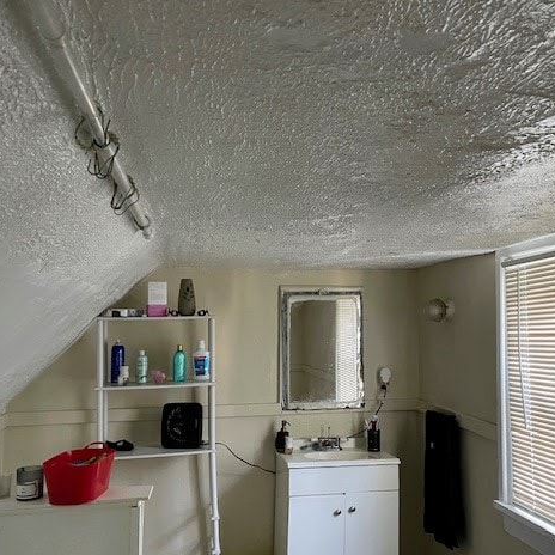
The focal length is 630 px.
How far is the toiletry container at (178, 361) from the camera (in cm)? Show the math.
Endpoints: (179, 344), (179, 382)
Physical span ≈ 21.6 cm
Span in the image = 382 − 344 = 38 px
Depth = focal length × physical span ÷ span in the image = 630 × 21.6 ÷ 38 = 358.1 cm
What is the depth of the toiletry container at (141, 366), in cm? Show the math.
Endpoints: (141, 349), (141, 383)
Physical span ≈ 19.0 cm
Span in the image = 383 − 349 = 34 px
Depth = focal length × physical span ÷ span in the image = 630 × 19.0 ÷ 34 = 352.1 cm
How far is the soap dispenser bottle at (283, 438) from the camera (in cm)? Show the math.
Endpoints: (285, 420), (279, 453)
Physical span ≈ 20.5 cm
Span in the image = √((285 − 279)² + (453 − 420)²) = 34 px
Depth = focal length × physical span ÷ span in the image = 630 × 20.5 ÷ 34 = 379.9 cm
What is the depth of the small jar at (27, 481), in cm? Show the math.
Endpoints: (29, 465), (29, 501)
Physical span ≈ 10.8 cm
Span in the image = 501 − 465 = 36 px
Depth = focal length × physical span ÷ span in the image = 630 × 10.8 ÷ 36 = 189.0 cm
